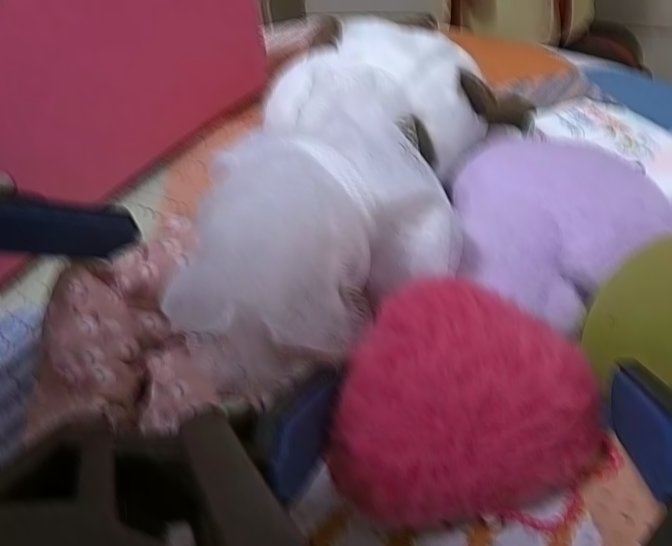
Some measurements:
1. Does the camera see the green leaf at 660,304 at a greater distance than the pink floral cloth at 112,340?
No
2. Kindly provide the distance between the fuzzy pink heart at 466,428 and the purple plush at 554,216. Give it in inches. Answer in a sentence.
The vector from the fuzzy pink heart at 466,428 to the purple plush at 554,216 has a length of 3.4 inches.
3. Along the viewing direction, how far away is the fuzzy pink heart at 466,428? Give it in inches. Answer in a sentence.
In this image, the depth of the fuzzy pink heart at 466,428 is roughly 5.1 inches.
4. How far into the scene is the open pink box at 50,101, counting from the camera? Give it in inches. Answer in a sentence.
The open pink box at 50,101 has a depth from the camera of 10.3 inches.
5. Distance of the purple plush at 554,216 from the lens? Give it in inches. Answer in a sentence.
In camera coordinates, the purple plush at 554,216 has a depth of 7.4 inches.
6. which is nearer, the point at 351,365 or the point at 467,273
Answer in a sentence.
Out of the point at 351,365 and the point at 467,273, closest to the camera is the point at 351,365.
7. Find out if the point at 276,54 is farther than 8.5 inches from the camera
Yes
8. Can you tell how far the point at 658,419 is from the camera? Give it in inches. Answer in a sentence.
In camera coordinates, the point at 658,419 has a depth of 4.0 inches.
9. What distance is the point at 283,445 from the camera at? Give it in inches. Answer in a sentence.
The estimated depth of the point at 283,445 from the camera is 4.3 inches.
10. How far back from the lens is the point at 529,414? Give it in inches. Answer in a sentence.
Relative to the camera, the point at 529,414 sits at a depth of 5.1 inches.
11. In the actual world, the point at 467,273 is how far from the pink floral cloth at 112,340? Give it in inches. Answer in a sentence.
Measured point to point, the point at 467,273 and the pink floral cloth at 112,340 are 4.2 inches apart.
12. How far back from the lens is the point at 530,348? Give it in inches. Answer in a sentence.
Along the camera's viewing axis, the point at 530,348 is 5.3 inches out.
